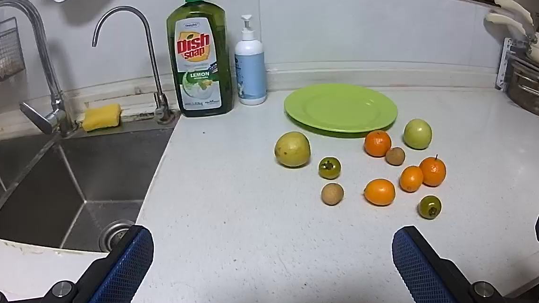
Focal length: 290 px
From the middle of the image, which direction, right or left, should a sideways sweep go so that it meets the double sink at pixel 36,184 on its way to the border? Left.
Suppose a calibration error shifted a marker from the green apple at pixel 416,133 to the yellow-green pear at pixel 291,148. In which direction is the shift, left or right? Left.
